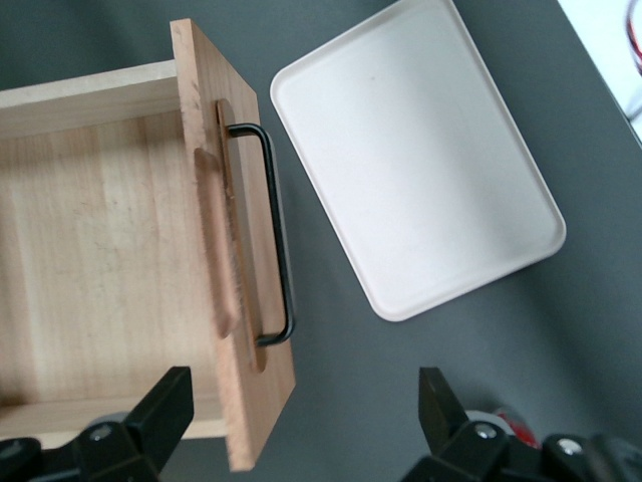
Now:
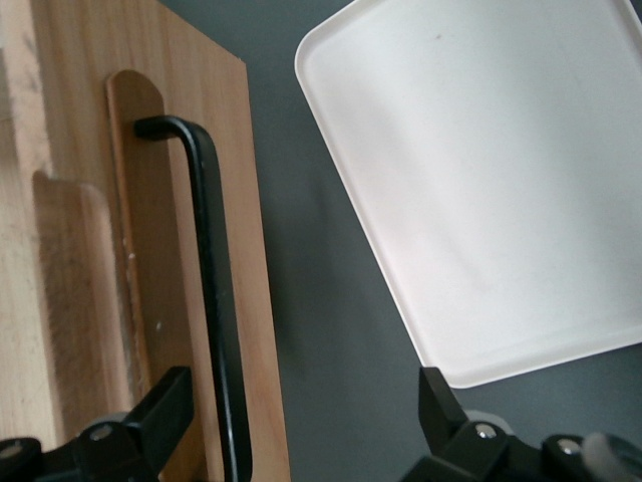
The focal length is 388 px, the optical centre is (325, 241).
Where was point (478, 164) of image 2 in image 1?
[403, 163]
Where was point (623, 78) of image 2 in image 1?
[486, 110]
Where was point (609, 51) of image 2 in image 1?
[477, 93]
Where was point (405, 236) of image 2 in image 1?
[356, 215]
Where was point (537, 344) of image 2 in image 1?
[447, 284]
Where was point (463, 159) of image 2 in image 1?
[393, 160]
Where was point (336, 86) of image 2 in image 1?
[302, 109]
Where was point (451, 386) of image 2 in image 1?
[393, 320]
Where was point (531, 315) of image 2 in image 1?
[442, 264]
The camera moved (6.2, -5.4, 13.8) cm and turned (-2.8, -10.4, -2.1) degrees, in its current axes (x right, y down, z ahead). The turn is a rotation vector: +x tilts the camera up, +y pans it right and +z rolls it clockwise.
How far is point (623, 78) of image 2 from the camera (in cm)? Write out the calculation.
Match in image 1: (486, 110)
Lens distortion: small
Corrected for the turn = (486, 110) rotated by (2.8, 10.4, 2.1) degrees = (586, 82)
Shift in x = 586 − 623 = -37 px
Pixels from centre = 586 − 325 = 261 px
Depth = (focal length × move right − pixels from centre × move ahead) / shift = (388 × 6.2 − 261 × 13.8) / (-37) = (2405.6 − 3601.8) / (-37) = -1196.2 / (-37) = 32.3 cm
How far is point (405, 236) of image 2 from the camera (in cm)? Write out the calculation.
Match in image 1: (356, 215)
Lens distortion: small
Corrected for the turn = (356, 215) rotated by (2.8, 10.4, 2.1) degrees = (430, 197)
Shift in y = 197 − 236 = -39 px
Pixels from centre = 197 − 241 = -44 px
Depth = (focal length × move down − pixels from centre × move ahead) / shift = (388 × (-5.4) − (-44) × 13.8) / (-39) = (-2095.2 − (-607.2)) / (-39) = -1488 / (-39) = 38.2 cm
